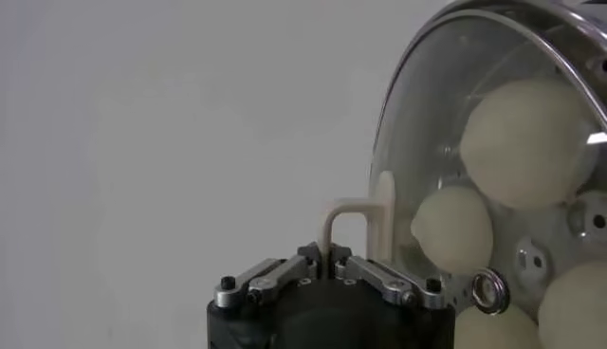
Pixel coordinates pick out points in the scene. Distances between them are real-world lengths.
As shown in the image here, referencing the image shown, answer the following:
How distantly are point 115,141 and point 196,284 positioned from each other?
26.3 cm

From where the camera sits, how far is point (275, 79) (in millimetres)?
495

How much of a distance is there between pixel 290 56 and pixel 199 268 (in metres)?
0.374

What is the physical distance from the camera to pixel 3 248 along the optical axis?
0.486m

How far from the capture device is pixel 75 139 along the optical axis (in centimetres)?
48.4

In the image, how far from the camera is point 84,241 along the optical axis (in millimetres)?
496

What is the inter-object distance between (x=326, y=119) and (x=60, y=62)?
0.420m

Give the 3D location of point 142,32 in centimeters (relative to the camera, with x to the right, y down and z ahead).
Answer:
(-25.1, -22.1, 47.7)

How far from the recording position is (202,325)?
518mm

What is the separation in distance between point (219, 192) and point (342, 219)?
20.6cm

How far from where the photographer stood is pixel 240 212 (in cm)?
50.7

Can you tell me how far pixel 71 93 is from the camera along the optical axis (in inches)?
18.83

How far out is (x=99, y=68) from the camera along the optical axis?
479 millimetres

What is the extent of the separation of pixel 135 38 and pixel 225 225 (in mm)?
322

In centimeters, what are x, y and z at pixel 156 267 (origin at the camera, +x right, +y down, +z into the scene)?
(-24.4, 15.0, 50.7)

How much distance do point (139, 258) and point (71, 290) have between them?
120 mm

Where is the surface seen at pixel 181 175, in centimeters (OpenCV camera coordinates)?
(-19.8, 0.0, 49.8)

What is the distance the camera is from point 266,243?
0.513 m
